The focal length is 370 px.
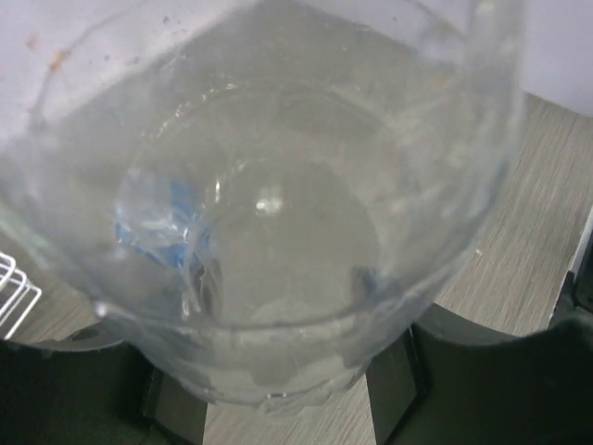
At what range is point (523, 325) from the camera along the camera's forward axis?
39.3cm

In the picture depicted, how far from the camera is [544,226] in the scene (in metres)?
0.47

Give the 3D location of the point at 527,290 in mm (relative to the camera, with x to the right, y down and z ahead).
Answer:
(266, 76, 416)

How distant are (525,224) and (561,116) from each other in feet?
0.83

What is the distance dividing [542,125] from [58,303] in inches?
28.35

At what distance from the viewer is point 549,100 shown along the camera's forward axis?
62.9 cm

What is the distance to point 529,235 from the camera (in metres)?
0.46

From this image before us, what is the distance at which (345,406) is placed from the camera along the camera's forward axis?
0.34 metres

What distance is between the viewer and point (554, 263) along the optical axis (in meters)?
0.44

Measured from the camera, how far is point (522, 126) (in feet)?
1.88

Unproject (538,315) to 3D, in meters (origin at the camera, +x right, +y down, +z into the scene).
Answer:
(0.268, 0.101, 0.400)

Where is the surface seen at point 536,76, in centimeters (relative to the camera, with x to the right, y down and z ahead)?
(41.3, -25.6, 62.3)

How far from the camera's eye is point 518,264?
435 millimetres

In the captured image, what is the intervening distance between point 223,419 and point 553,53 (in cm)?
71.6

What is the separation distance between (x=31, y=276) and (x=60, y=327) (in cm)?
7.9

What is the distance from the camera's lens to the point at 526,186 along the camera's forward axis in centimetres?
50.3
